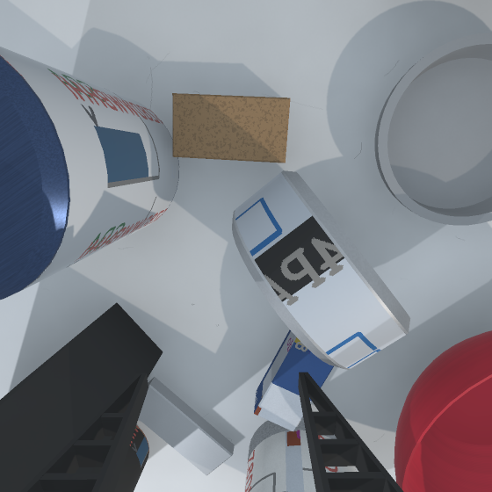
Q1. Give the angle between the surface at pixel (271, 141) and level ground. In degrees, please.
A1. 0

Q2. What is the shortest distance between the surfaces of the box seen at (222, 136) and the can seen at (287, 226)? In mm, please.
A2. 8

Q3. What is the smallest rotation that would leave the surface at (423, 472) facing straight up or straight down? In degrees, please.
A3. 56

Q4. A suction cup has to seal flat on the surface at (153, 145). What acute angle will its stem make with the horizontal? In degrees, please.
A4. 0

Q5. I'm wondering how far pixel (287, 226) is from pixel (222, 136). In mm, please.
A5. 71

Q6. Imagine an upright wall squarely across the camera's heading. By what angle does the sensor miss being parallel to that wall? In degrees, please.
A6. 75

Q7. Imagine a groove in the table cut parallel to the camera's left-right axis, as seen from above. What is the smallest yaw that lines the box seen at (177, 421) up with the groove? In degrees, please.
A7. 43

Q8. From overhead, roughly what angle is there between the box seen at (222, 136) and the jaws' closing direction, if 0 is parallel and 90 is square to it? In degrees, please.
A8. 4

